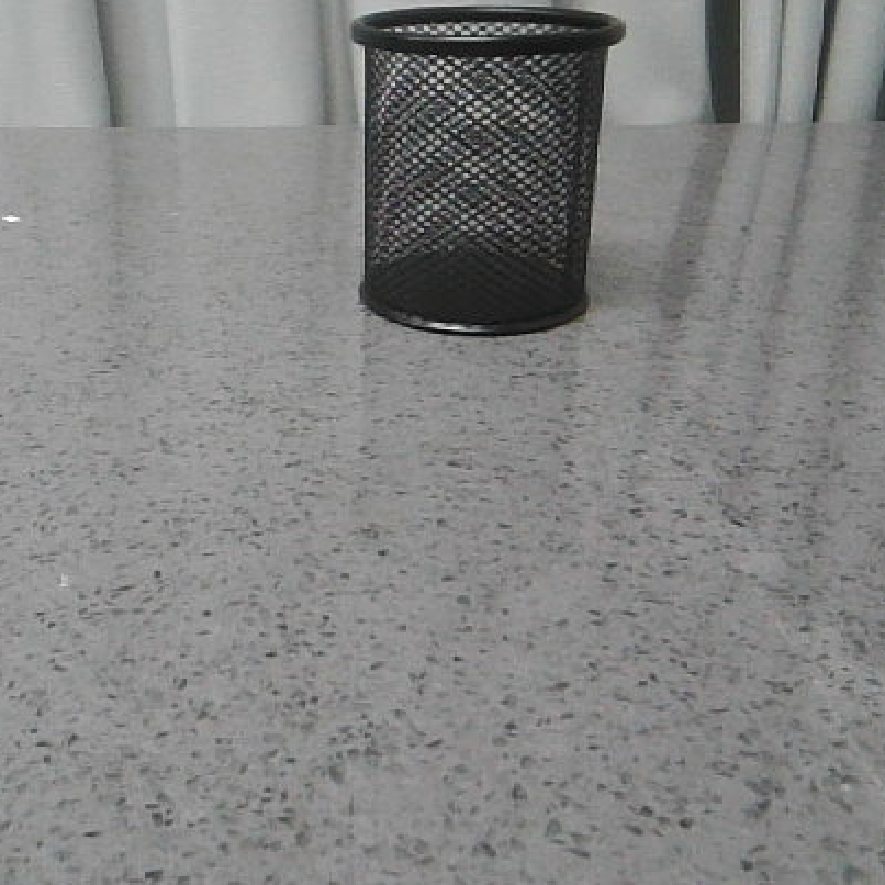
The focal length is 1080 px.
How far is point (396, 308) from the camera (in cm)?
36.9
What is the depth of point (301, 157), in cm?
69.2
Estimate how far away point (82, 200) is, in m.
0.691
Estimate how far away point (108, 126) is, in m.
0.682
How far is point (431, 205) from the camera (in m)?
0.348
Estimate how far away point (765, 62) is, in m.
0.676
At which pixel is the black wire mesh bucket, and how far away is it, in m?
(479, 148), 0.334 m
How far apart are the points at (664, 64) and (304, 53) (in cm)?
23.6
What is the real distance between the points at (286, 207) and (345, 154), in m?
0.074
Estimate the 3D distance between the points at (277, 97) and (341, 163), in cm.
9.2
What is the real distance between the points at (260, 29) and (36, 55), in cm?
13.7
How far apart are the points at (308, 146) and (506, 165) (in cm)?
36.9
